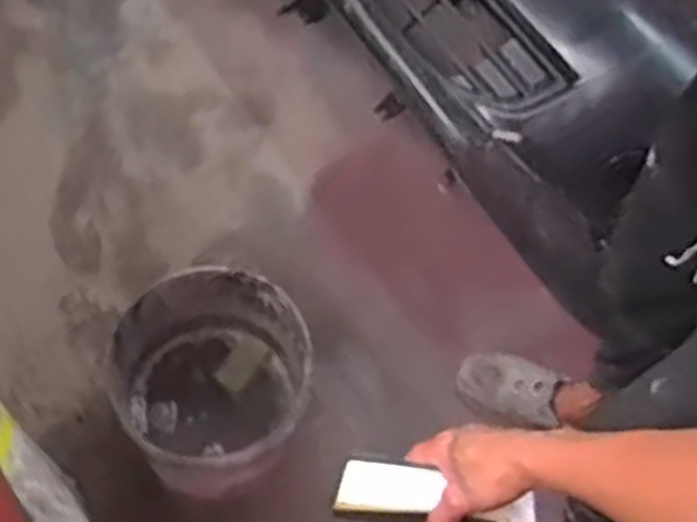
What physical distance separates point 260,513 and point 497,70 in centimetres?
78.7

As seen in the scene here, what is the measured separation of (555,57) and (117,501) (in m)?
0.945

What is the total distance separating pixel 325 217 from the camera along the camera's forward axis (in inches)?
66.12

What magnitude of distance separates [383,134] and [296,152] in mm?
198

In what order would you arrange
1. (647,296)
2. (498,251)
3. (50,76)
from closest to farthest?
(647,296)
(498,251)
(50,76)

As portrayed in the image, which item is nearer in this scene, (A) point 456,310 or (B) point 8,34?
(A) point 456,310

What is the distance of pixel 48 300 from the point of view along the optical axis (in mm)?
1596

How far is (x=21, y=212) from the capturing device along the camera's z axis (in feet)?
5.411

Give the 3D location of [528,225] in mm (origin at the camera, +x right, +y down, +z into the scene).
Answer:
(259, -47, 1448)

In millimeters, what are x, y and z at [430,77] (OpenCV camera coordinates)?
(113, -269, 1467)

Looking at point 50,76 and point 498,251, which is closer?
point 498,251

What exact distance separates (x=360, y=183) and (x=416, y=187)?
0.325ft

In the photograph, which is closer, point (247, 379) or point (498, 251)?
point (247, 379)

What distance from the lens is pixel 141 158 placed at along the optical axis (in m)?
1.731

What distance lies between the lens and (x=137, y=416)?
1.353m

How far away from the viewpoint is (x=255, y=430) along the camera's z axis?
141.0 cm

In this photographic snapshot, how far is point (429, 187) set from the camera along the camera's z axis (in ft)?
5.378

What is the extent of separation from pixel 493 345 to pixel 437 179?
0.298 meters

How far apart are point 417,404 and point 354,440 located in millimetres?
121

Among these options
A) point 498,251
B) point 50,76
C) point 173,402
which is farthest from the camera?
point 50,76

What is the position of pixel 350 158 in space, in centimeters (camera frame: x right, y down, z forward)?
(-0.4, -17.5, 167.5)

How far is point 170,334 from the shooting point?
4.515ft

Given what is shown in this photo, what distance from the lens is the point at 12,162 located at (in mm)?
1685
